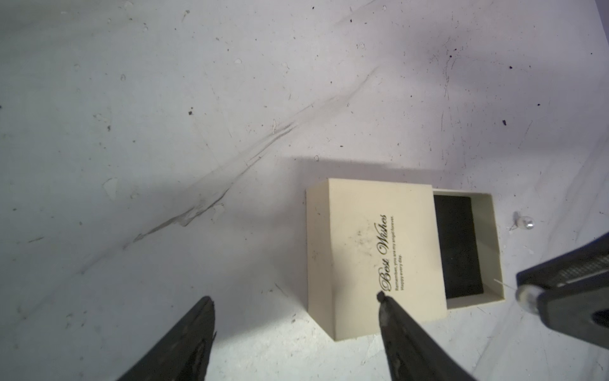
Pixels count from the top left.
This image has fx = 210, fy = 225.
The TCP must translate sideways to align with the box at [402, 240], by 2.5 in to the right.
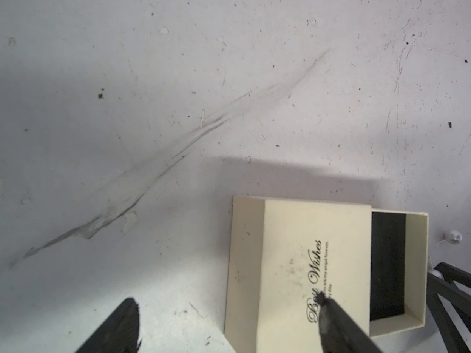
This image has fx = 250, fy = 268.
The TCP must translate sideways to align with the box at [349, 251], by 2.7 in to the right.
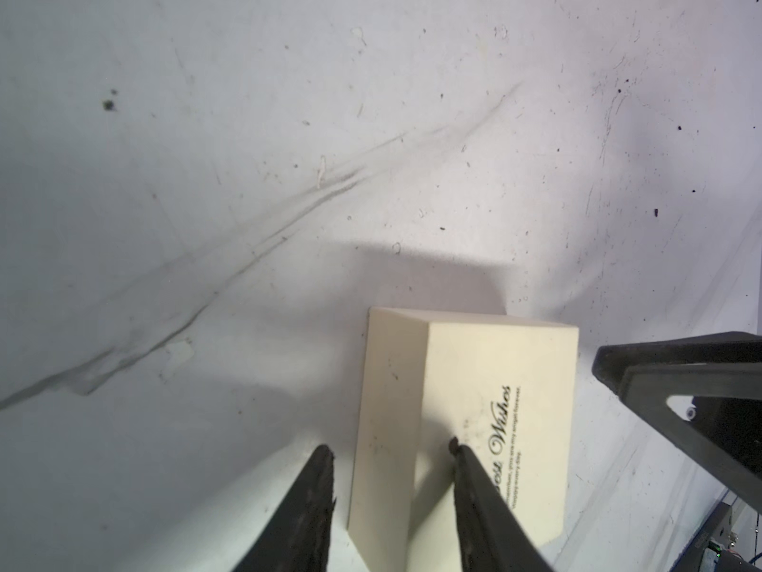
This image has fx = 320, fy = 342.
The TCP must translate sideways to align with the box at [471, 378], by 0.9 in to the right.
